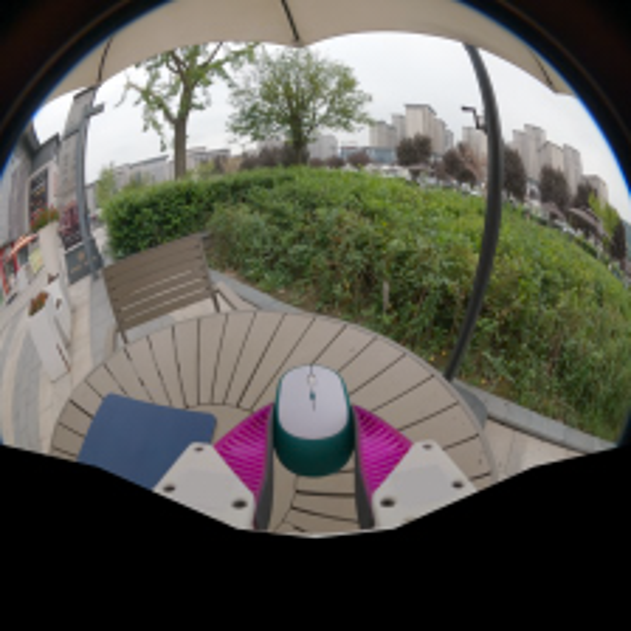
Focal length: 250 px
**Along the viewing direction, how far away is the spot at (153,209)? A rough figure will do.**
Somewhere near 239 cm.

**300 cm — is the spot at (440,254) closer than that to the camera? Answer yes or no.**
Yes.

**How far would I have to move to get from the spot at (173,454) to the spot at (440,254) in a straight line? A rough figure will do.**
About 150 cm apart.

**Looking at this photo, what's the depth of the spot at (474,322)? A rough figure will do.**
It's 68 cm away.

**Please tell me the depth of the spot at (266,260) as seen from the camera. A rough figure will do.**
Depth: 228 cm.

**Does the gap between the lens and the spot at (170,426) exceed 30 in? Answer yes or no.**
No.

